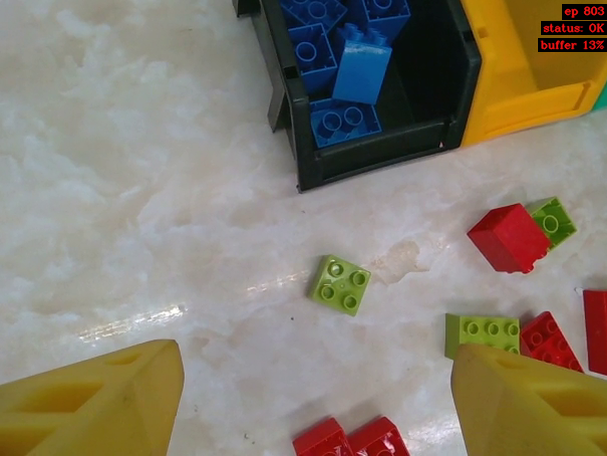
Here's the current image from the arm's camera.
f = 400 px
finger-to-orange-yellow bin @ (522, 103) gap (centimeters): 26.1
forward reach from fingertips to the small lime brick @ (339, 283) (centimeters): 14.5
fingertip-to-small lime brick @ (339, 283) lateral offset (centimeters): right: 1.5
